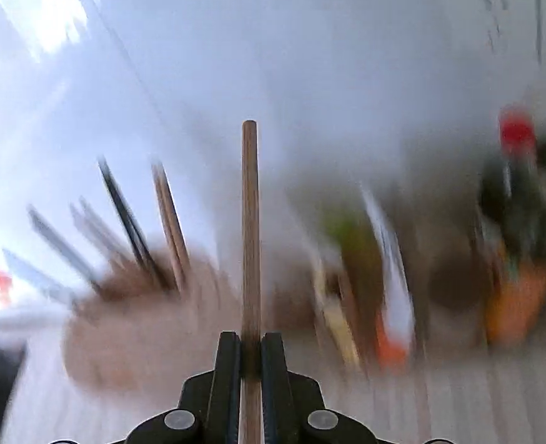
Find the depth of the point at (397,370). About 14.2 in from the camera.
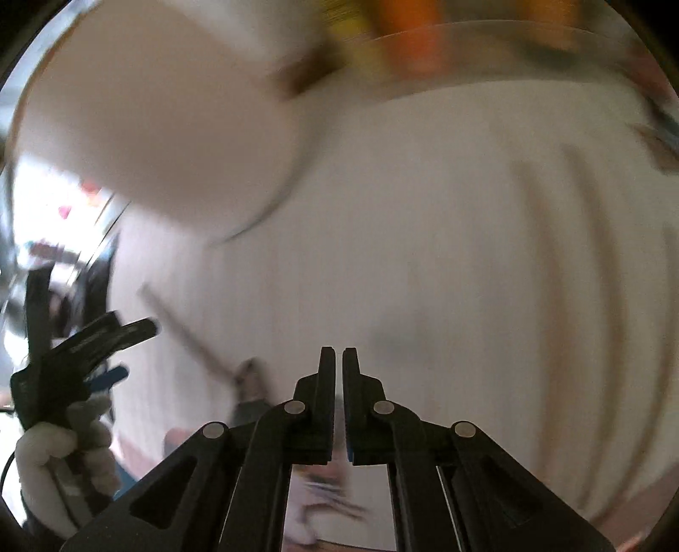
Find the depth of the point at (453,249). About 4.7 in from the camera.
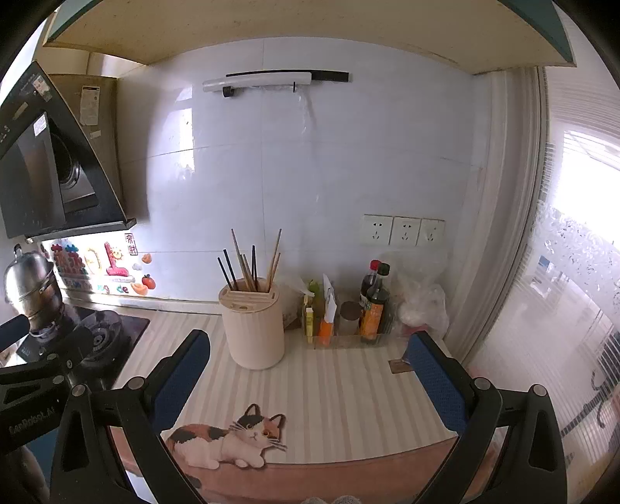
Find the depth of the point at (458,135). About 19.3 in from the camera.
